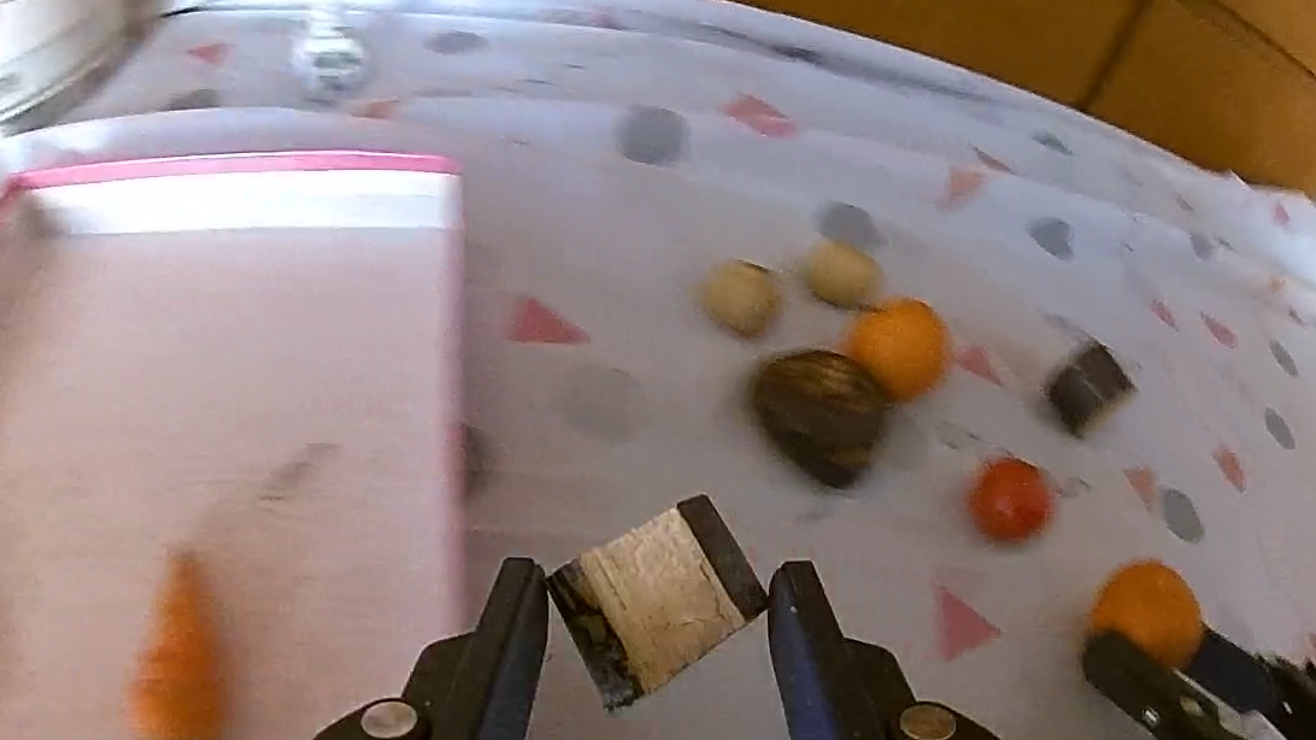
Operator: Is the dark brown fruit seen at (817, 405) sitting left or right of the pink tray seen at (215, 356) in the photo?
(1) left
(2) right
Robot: 2
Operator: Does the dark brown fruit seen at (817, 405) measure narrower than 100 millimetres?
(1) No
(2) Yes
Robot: 2
